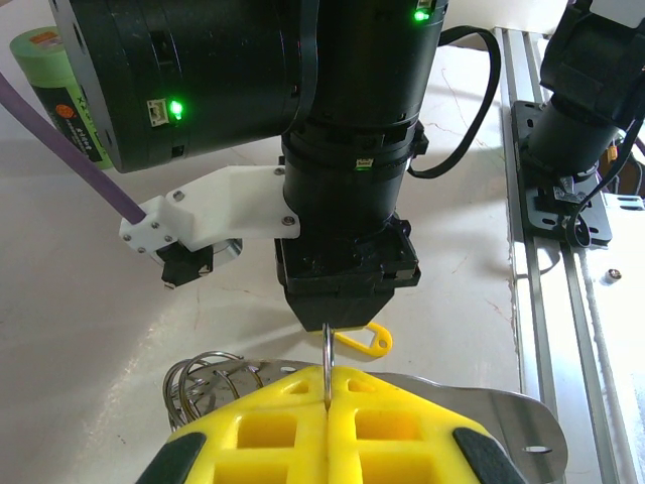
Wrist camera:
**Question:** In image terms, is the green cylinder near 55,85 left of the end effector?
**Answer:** Yep.

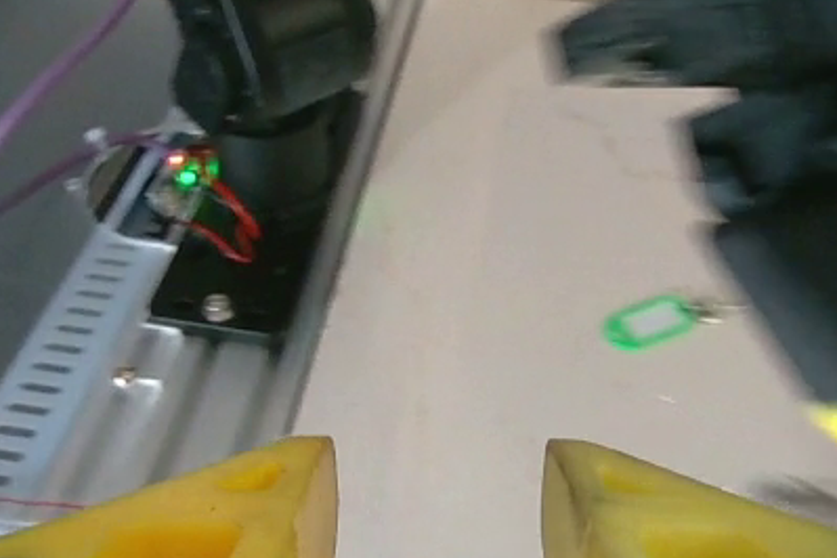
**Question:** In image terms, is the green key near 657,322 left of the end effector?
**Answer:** Nope.

